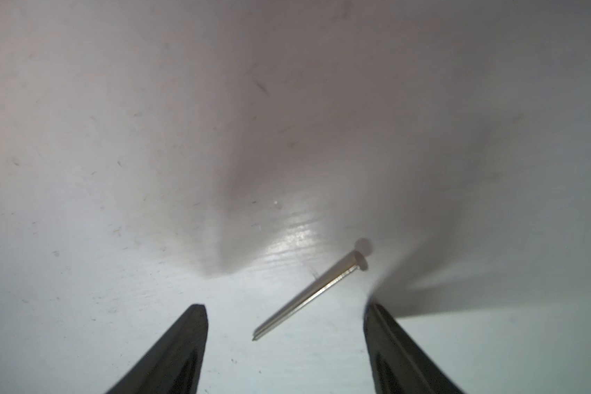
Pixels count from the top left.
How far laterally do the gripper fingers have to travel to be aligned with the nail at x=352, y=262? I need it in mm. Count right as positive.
+25

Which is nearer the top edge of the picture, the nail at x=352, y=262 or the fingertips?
the nail at x=352, y=262

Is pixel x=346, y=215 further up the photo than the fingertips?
yes

